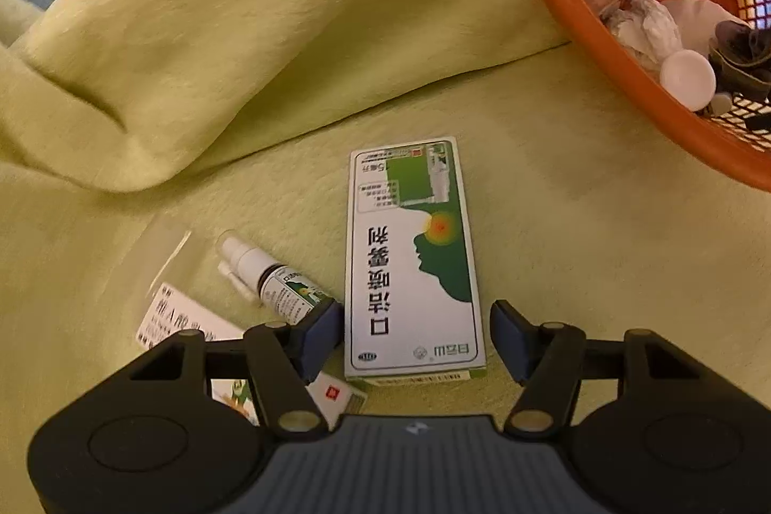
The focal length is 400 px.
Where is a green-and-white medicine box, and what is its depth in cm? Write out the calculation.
Position in the image: (413, 257)
Edges: (346, 261), (472, 256)
Span in pixels = sqrt((472 - 346)^2 + (261 - 256)^2) = 126 px
Real span ≈ 4.9 cm
Depth = focal length * real span / span in pixels = 400 * 4.9 / 126 = 15.6 cm
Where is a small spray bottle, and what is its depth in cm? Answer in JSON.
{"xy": [277, 285], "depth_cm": 17.5}
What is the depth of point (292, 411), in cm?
6.4
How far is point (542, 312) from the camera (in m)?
0.166
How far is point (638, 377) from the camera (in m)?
0.070
